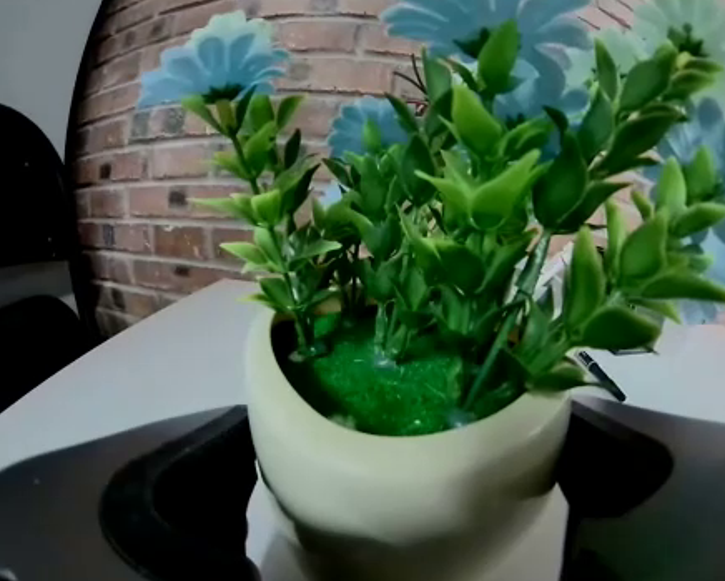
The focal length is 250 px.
Of the two, the spot at <182, 375> and the spot at <345, 57>, the one nearest the camera is the spot at <182, 375>.
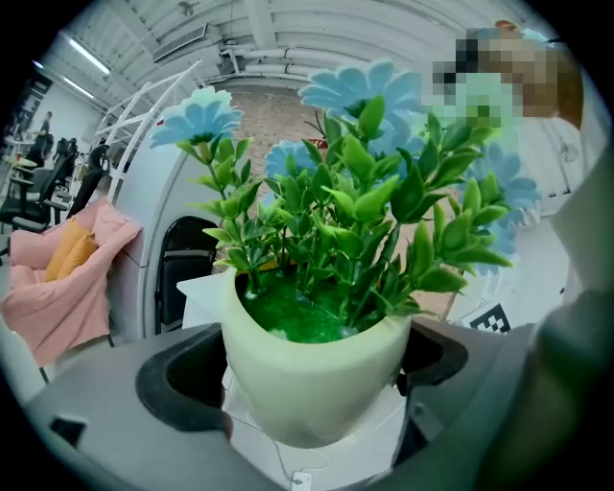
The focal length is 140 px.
Of the two, the spot at <260, 135> and the spot at <191, 292>, the one nearest the camera is the spot at <191, 292>.
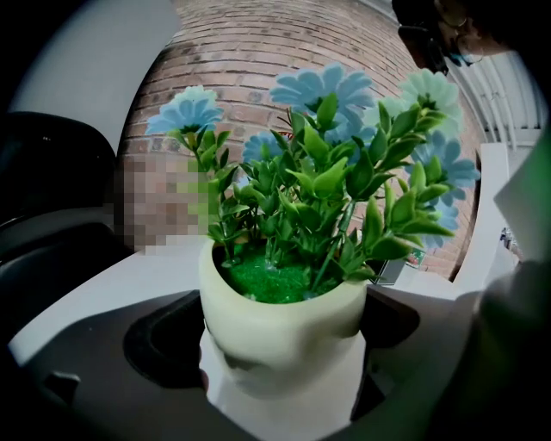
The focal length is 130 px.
Of the two, the spot at <170, 158> and the cream flower pot at <280, 332>, the one nearest the camera is the cream flower pot at <280, 332>.
